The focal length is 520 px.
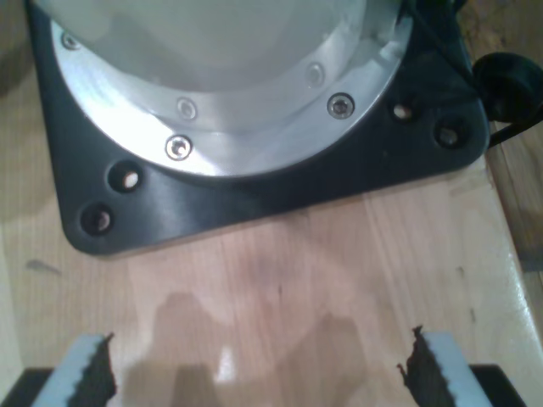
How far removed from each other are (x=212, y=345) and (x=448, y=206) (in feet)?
0.297

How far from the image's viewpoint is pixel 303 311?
17.1cm

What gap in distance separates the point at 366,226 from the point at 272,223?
0.032 m

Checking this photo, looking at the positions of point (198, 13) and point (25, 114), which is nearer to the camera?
point (198, 13)

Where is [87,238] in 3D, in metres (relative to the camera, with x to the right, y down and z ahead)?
(-0.063, 0.011, 0.176)

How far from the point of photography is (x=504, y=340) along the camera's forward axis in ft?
0.540

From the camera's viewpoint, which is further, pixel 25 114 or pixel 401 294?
pixel 25 114

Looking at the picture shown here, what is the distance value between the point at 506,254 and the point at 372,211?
44 millimetres

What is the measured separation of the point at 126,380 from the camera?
174 mm

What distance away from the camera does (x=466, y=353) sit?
0.542 ft

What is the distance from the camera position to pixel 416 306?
0.552 feet

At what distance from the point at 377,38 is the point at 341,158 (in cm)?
3.9

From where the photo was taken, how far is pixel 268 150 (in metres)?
0.164

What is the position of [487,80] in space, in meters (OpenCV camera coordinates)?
(0.070, -0.041, 0.170)

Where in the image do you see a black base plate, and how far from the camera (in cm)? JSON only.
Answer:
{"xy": [254, 192], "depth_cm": 17.4}

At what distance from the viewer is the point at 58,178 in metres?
0.180

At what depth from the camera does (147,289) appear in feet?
0.581

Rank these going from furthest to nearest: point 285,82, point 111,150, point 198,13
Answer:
1. point 111,150
2. point 285,82
3. point 198,13
